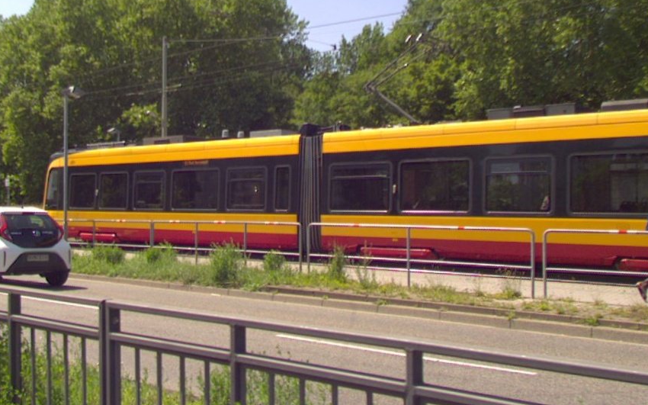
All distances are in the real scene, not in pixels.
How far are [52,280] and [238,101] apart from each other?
5093cm

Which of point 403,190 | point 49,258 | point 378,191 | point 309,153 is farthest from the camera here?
point 378,191

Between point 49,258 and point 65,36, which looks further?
point 65,36

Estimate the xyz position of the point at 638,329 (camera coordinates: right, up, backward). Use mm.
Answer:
(3702, -1463, -9764)

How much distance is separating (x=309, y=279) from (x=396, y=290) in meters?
1.67

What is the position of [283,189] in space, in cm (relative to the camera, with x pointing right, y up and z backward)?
(-115, 36, -2111)

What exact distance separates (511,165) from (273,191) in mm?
6109

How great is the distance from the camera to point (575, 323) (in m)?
10.2

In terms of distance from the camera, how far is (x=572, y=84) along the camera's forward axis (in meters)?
51.8

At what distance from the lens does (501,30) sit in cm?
5127

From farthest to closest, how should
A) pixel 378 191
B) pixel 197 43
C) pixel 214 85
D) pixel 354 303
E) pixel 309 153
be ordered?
1. pixel 197 43
2. pixel 214 85
3. pixel 378 191
4. pixel 309 153
5. pixel 354 303

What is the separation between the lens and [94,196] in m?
26.2

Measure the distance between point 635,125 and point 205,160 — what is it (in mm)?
11634

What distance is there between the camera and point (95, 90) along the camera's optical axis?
7110 centimetres

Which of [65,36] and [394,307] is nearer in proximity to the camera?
[394,307]

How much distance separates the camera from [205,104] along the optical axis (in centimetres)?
6517

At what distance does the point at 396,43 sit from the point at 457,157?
61.4 metres

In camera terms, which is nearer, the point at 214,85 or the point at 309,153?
the point at 309,153

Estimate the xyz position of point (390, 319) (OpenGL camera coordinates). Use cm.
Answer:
(90, -161, -1102)

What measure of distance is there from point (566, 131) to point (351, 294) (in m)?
7.01

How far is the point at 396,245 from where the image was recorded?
61.7 ft

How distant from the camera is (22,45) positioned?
66.9 metres

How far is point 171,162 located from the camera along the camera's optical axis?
23.4 m
